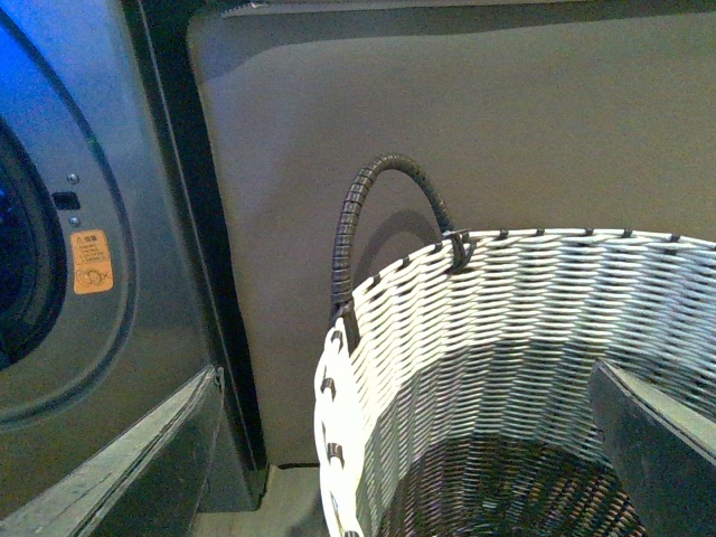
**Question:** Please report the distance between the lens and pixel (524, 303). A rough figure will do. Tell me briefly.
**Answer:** Approximately 42 cm.

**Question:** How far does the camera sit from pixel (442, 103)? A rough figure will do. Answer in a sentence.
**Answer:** I'd say 35 cm.

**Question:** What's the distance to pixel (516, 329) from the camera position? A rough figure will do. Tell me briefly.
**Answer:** Depth: 43 cm.

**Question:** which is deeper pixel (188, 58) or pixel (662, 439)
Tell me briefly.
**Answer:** Pixel (188, 58), I'd say.

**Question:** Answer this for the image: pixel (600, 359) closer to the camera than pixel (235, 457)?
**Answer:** yes

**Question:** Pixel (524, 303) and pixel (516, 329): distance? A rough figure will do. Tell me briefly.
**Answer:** ~3 cm

